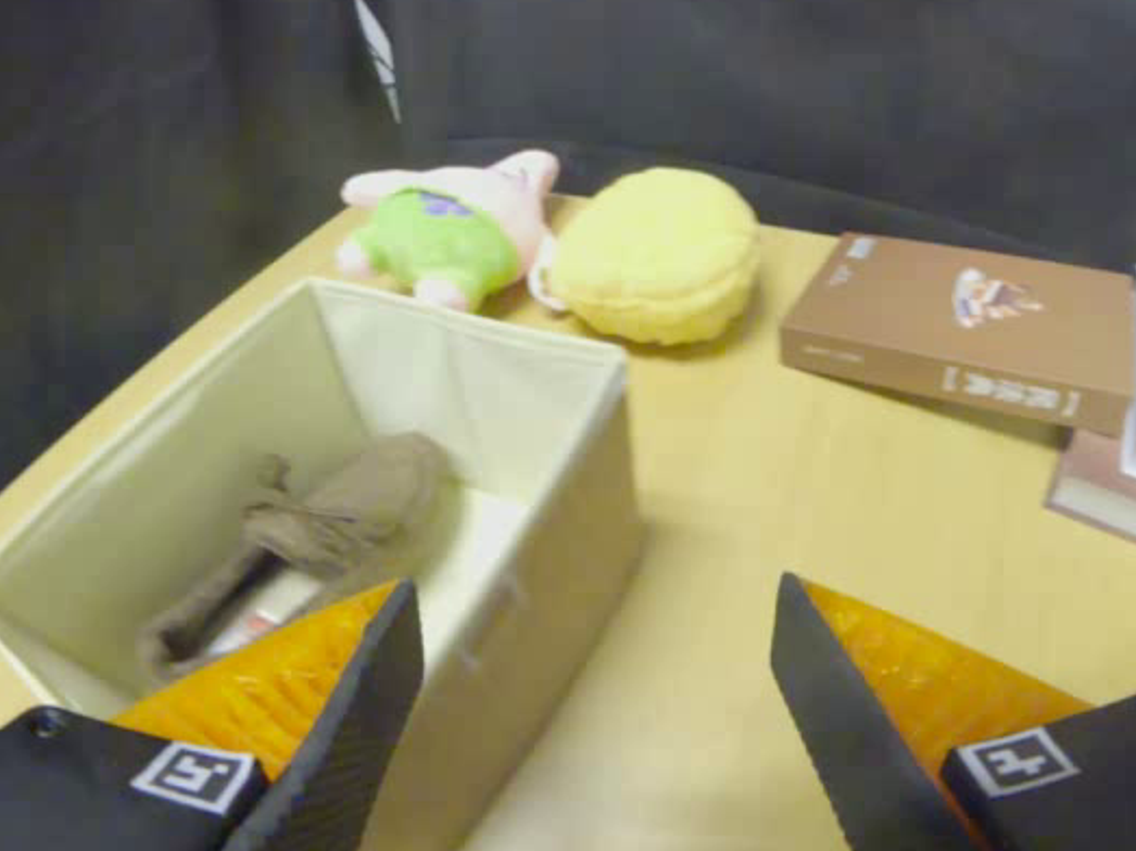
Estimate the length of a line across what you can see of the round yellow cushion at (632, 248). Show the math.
Real size ≈ 15.3 cm
Edge pixels: (558, 232), (755, 276)
Size in the image = sqrt((755 - 558)^2 + (276 - 232)^2) = 202 px
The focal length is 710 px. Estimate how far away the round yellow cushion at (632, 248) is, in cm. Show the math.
Depth = focal length * real size / size in the image = 710 * 15.3 / 202 = 53.8 cm
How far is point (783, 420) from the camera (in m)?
0.485
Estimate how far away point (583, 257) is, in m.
0.522
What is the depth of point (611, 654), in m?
0.352
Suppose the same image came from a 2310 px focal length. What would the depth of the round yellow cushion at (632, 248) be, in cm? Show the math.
Depth = focal length * real size / size in the image = 2310 * 15.3 / 202 = 175.0 cm
